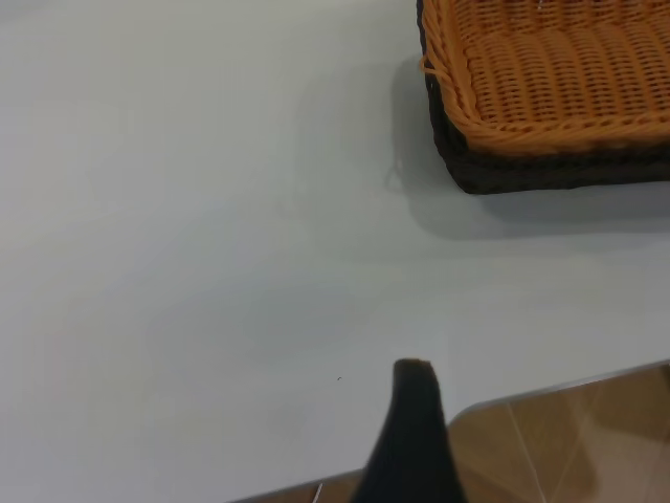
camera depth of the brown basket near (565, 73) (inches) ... 21
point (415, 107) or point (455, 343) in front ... point (455, 343)
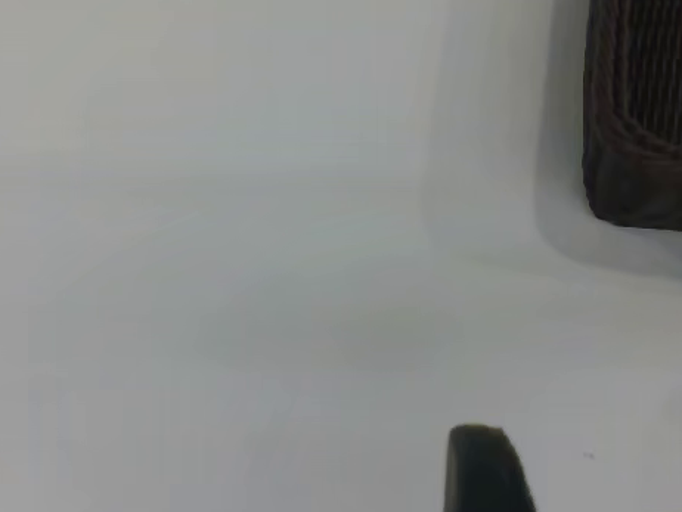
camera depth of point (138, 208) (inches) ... 21
